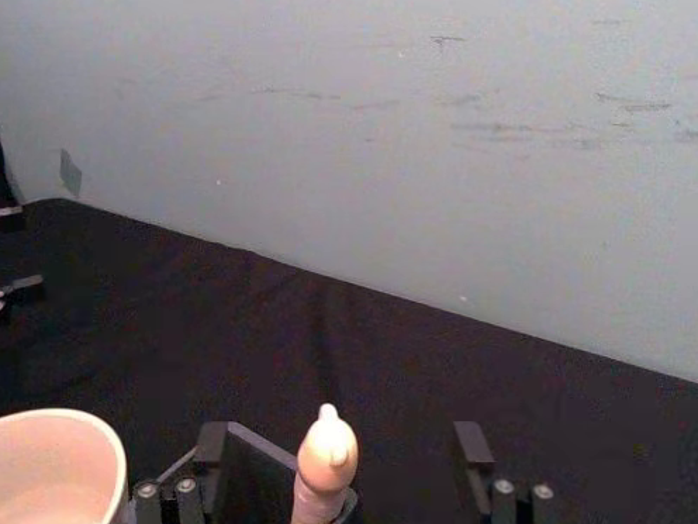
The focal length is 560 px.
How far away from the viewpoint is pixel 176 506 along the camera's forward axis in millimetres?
129

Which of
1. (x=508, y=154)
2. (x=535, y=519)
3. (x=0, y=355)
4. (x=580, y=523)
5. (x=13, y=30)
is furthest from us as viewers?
(x=13, y=30)

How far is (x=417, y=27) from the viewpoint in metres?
0.388

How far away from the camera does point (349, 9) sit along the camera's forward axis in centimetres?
41.1

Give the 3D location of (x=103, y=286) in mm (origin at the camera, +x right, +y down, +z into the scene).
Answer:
(-259, 26, 570)

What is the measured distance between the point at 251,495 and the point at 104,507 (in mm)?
134

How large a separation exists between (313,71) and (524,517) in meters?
0.394

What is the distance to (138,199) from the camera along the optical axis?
0.706 m

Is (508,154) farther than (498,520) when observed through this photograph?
Yes

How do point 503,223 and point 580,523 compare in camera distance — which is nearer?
point 580,523

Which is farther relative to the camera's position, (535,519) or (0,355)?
(0,355)

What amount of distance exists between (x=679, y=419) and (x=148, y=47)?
1.839 ft

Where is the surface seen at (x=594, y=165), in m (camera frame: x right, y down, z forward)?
(0.155, -0.061, 0.360)

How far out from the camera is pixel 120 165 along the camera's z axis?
0.695 meters

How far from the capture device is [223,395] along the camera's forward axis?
1.332ft

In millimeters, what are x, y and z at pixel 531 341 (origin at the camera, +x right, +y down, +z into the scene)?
(136, 60, 424)

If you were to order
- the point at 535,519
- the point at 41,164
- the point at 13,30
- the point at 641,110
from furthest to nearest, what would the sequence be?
the point at 41,164, the point at 13,30, the point at 641,110, the point at 535,519

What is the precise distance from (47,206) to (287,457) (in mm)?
765

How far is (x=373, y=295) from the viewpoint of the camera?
501 mm

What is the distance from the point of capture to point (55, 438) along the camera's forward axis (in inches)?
11.75

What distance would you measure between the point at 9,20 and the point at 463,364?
72.1 cm

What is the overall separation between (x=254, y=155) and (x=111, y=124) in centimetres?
24.3

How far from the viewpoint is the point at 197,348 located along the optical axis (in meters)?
0.458
